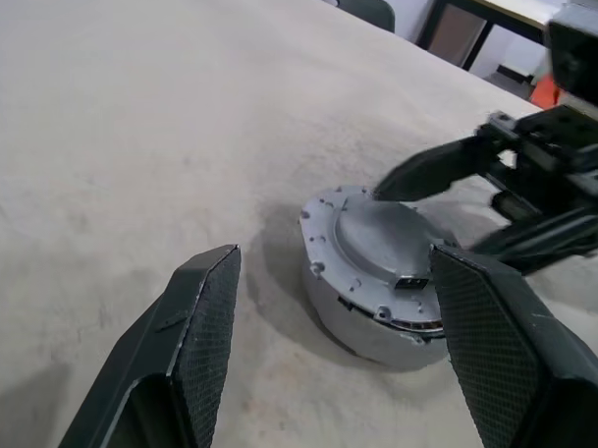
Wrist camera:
Determine whether the surface at [67, 299] or the flat silver-grey lid at [385, 233] is closer to the camera. -> the surface at [67, 299]
How much more distant from the viewpoint is the surface at [325, 406] than the surface at [466, 317]? -> 6.3 cm
Work out which of the surface at [53, 408] and the round silver-grey metal motor housing at [379, 283] is closer to the camera. -> the surface at [53, 408]
Roughly how much farther back than the surface at [169, 413] is the surface at [182, 158]? -> 17.1 cm
What is the depth value of the surface at [526, 234]? -> 15.3 cm
